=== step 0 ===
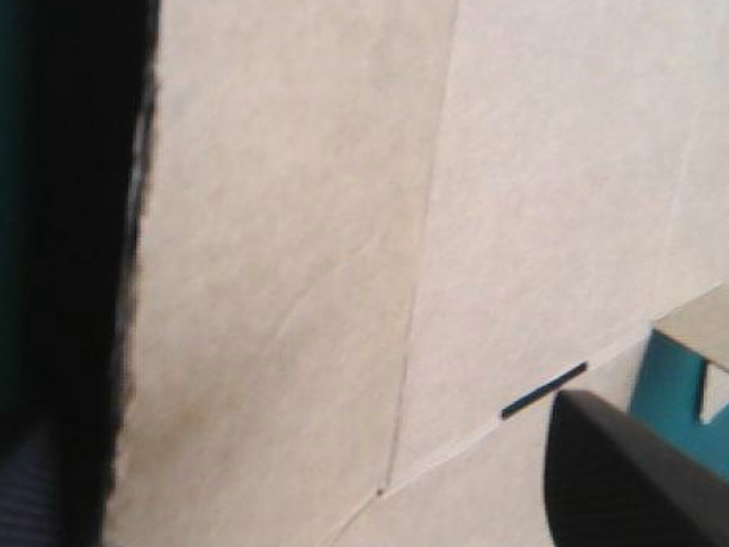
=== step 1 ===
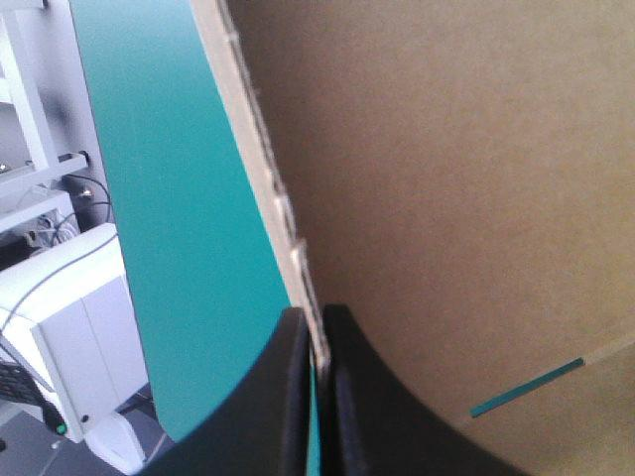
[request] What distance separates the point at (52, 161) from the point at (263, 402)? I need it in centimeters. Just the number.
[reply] 229.3
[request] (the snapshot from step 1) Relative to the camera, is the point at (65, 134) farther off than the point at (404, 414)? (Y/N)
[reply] Y
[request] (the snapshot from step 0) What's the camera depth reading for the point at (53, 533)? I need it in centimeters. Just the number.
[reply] 10.8
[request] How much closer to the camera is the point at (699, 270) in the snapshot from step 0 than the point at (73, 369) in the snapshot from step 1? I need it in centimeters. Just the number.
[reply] 137.3
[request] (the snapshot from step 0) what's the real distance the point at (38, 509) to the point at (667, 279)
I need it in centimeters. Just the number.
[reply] 28.5
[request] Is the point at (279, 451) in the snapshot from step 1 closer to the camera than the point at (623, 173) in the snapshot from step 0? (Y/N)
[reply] Y
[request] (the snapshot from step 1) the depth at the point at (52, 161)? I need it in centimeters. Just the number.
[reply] 207.9
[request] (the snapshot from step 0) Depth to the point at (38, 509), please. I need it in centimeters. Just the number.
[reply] 10.3
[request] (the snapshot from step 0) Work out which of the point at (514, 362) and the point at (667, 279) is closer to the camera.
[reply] point at (514, 362)
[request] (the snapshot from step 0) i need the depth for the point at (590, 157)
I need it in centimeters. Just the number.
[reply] 24.3
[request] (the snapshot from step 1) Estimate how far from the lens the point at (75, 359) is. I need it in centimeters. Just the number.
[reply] 172.9
